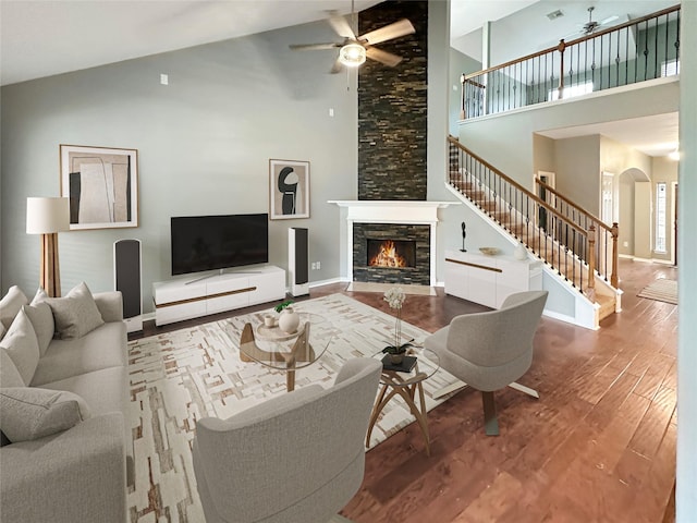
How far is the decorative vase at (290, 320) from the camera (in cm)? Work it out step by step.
Opposite edges: (289, 307), (289, 334)
True span ≈ 21.3 cm
Apparent span = 334 − 307 = 27 px
Focal length ≈ 370 px
Distance = focal length × true span / apparent span = 370 × 21.3 / 27 = 291.9 cm
